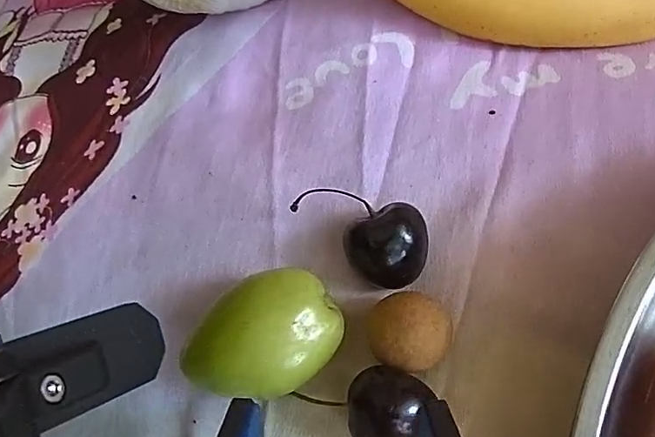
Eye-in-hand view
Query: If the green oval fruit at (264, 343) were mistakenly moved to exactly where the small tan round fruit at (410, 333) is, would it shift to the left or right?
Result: right
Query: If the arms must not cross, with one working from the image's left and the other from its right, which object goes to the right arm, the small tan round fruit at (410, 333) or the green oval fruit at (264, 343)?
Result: the small tan round fruit
